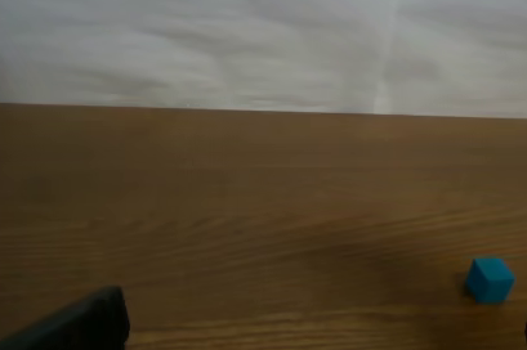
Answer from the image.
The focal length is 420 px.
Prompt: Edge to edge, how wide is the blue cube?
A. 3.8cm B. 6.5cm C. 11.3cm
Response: A

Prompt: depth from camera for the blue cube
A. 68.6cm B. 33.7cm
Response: B

